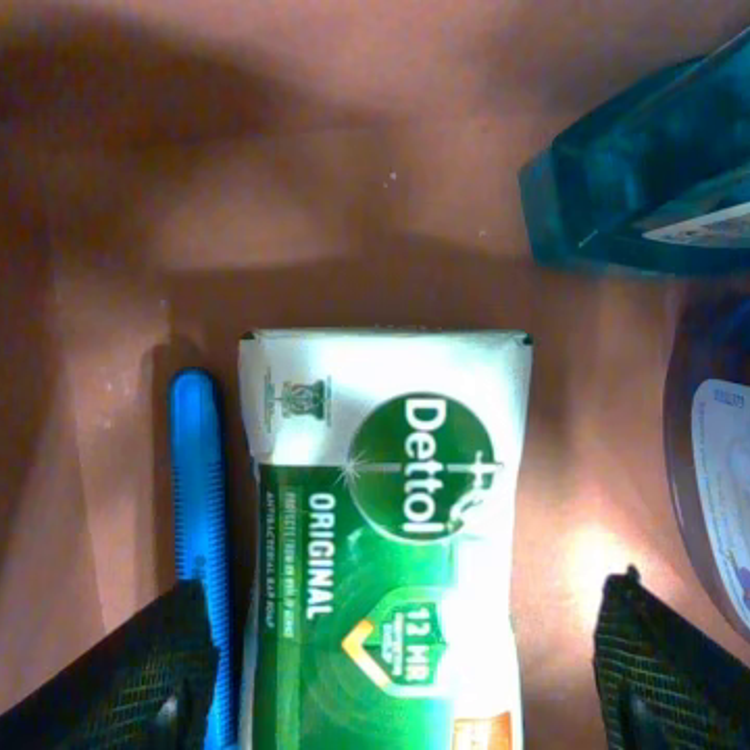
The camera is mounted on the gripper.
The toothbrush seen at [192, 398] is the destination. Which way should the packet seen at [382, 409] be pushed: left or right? left
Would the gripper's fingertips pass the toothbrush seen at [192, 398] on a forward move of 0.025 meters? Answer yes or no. no
